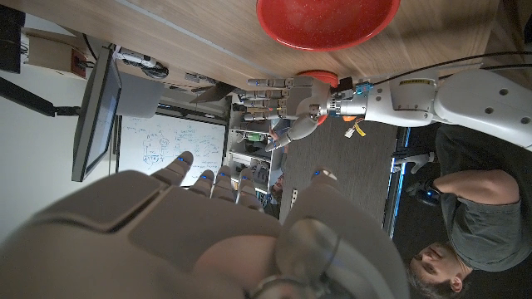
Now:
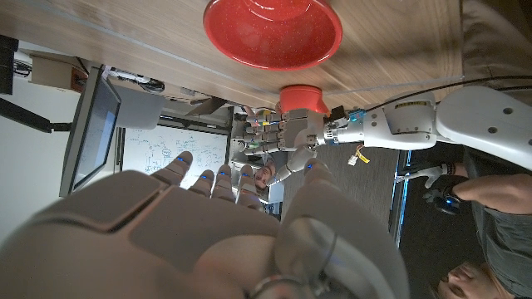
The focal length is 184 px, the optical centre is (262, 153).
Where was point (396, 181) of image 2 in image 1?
[392, 171]
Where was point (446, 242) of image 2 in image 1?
[438, 228]
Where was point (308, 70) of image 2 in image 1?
[331, 54]
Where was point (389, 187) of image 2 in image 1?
[385, 177]
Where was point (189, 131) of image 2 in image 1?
[188, 121]
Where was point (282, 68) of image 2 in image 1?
[317, 48]
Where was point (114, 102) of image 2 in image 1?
[116, 87]
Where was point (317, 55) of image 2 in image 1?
[358, 35]
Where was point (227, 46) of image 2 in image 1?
[269, 22]
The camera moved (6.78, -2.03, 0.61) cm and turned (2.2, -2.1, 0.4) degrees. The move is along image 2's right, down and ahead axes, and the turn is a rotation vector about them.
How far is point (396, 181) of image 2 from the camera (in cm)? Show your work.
In image 1: (392, 171)
Lens distortion: small
Without the rotation = (392, 171) rotated by (-2.2, 2.1, -0.4) degrees = (403, 178)
Disparity in x = 403 - 396 = 7 px, too small to triangulate
Estimated depth ≈ 159.3 cm
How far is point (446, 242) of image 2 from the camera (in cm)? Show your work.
In image 1: (438, 228)
Lens distortion: small, but non-square pixels can throw off triangulation
Estimated depth ≈ 139.7 cm
